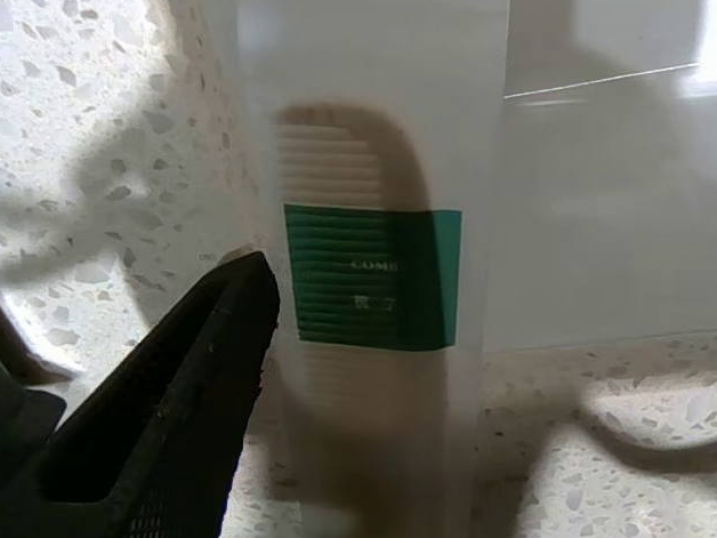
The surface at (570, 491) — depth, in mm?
163 mm
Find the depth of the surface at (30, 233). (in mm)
139 mm
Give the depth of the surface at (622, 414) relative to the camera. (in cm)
14.9 cm
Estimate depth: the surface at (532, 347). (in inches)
6.1 in
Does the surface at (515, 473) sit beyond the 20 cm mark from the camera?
no
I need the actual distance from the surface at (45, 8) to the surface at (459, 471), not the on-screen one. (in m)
0.113 m
